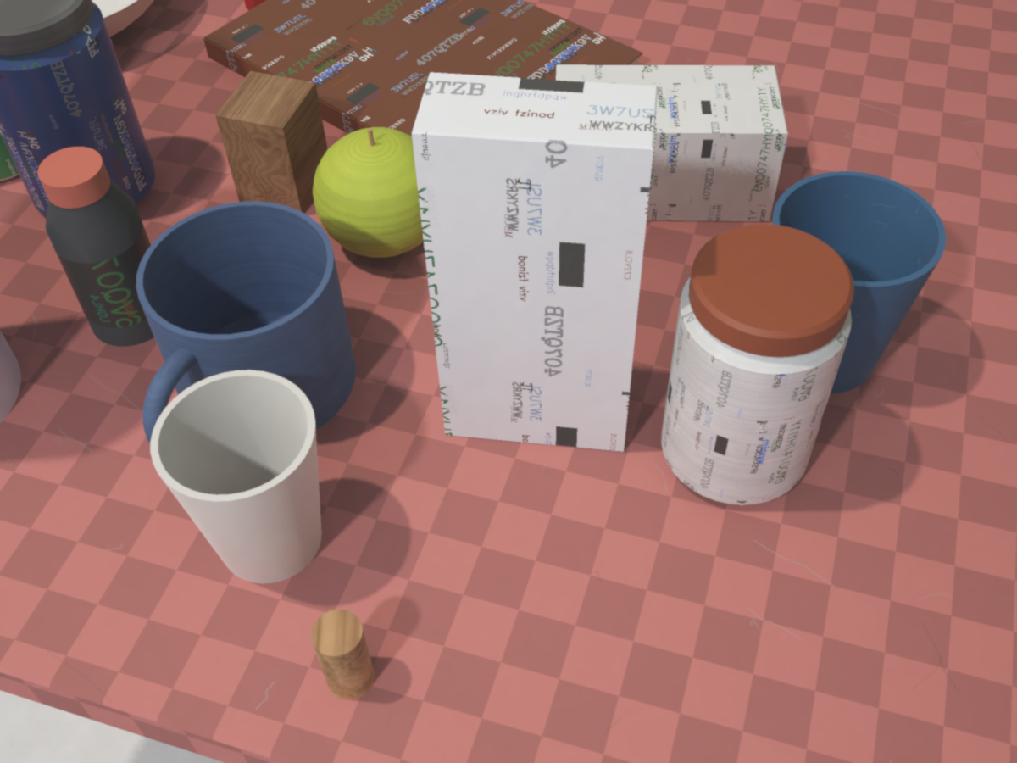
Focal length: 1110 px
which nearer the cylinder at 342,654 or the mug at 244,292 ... cylinder
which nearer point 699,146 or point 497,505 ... point 497,505
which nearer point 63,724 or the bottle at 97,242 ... bottle at 97,242
